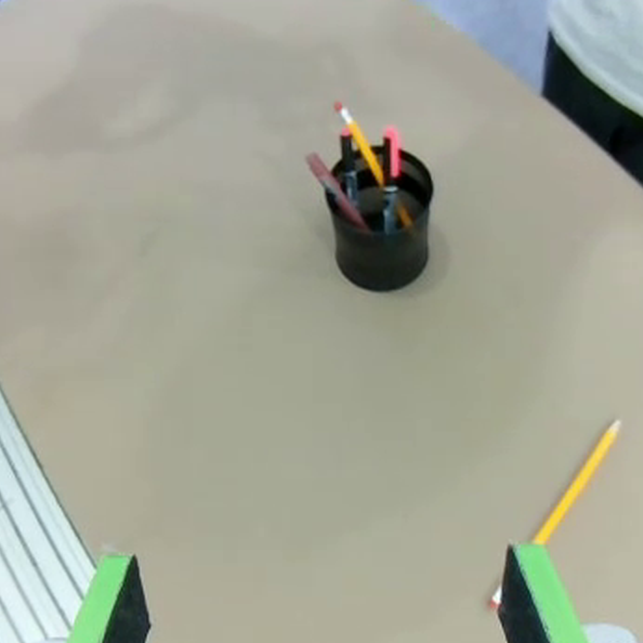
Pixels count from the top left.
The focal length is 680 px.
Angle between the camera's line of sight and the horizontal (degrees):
66°
